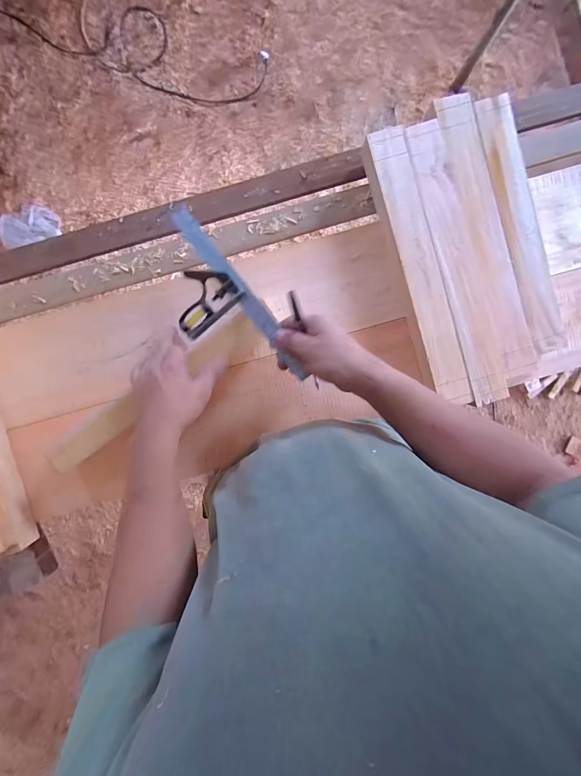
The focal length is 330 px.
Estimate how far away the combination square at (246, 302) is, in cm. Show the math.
Opposite edges: (175, 208), (308, 376)
Real span ≈ 29.0 cm
Span in pixels = √((308 − 175)² + (376 − 208)²) = 214 px
Distance = focal length × real span ÷ span in pixels = 330 × 29.0 ÷ 214 = 44.7 cm
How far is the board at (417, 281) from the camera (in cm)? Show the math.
Opposite edges: (379, 131), (448, 398)
Real span ≈ 40.7 cm
Span in pixels = √((448 − 379)² + (398 − 131)²) = 276 px
Distance = focal length × real span ÷ span in pixels = 330 × 40.7 ÷ 276 = 48.7 cm
